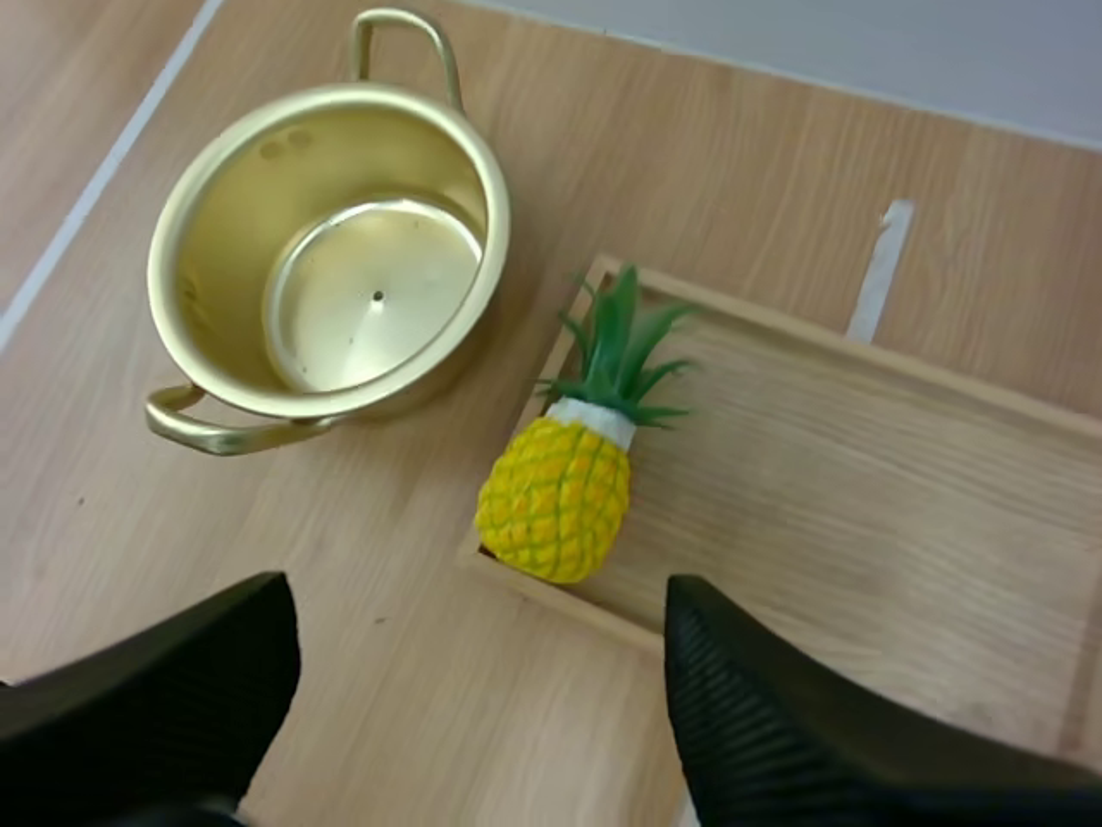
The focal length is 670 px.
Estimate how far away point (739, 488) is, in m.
0.299
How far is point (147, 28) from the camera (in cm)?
43.9
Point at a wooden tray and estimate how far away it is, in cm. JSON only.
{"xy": [897, 509], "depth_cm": 28.8}
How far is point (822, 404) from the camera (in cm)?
30.4
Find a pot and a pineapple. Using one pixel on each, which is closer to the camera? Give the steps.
Pot: at (328, 254), depth ≈ 36.7 cm
Pineapple: at (553, 498), depth ≈ 25.0 cm
Compare the depths: 25.0 < 36.7
Closer: pineapple
